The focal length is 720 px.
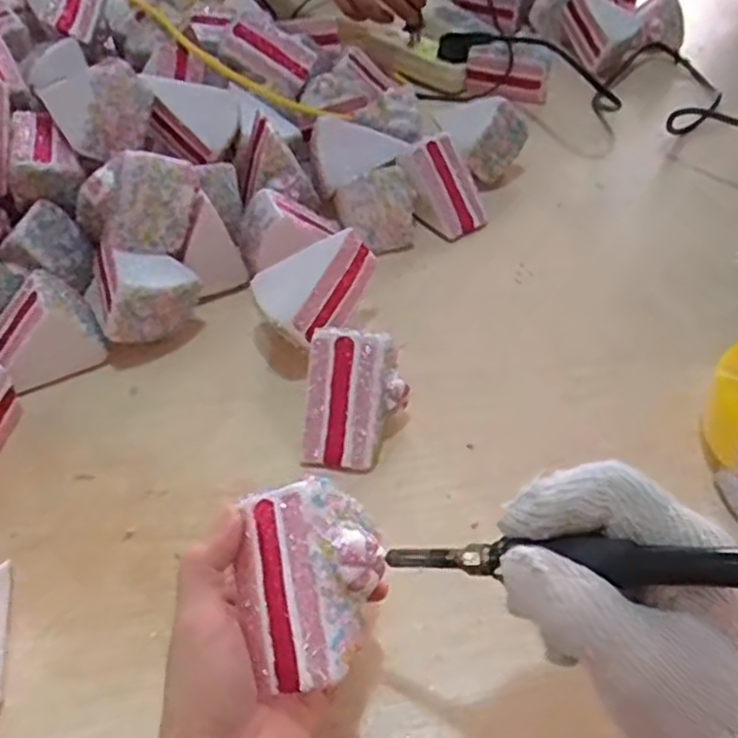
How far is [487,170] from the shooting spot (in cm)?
66.7

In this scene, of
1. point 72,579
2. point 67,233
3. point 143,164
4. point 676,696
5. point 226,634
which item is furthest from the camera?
point 67,233

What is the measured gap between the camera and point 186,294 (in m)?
0.526

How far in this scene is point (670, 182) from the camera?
70.0 cm

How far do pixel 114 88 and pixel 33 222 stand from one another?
120mm

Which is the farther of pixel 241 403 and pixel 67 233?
pixel 67 233

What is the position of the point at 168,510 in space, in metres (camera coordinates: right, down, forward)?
(-0.125, 0.088, 0.453)

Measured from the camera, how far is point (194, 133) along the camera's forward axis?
0.603 m

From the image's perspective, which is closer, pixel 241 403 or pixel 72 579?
pixel 72 579

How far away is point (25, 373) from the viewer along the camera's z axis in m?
0.495

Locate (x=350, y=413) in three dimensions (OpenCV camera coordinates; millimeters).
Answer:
(-12, 29, 463)

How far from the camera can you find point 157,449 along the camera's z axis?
0.484m

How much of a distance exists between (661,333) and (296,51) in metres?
0.451

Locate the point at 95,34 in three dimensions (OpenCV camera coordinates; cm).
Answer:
(-27.7, -34.0, 74.2)

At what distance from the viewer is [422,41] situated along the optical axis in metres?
0.842

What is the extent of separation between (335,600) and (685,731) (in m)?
0.144

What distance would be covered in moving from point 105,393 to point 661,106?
0.705 m

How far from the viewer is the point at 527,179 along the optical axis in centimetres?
69.8

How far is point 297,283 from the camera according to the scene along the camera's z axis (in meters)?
0.509

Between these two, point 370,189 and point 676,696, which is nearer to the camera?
point 676,696

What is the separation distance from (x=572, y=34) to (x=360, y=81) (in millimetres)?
288

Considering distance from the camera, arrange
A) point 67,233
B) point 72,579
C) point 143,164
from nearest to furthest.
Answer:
point 72,579 < point 143,164 < point 67,233

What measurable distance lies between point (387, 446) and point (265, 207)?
0.222 metres
